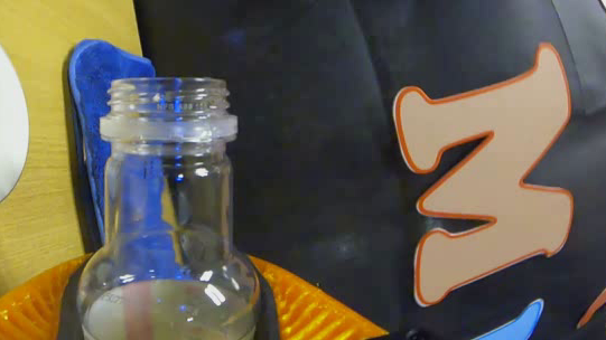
**Estimate the distance from the camera to the point at (142, 153). Report lengths in millimetres.**
93

**i need the depth for the point at (261, 171)
Report lengths in millimetres.**
532

**I need to know: is the point at (91, 247) nearer the camera than the point at (50, 229) is? True or false?**
False.

**What's the depth to the point at (272, 253)? Report lengths in millimetres.**
542

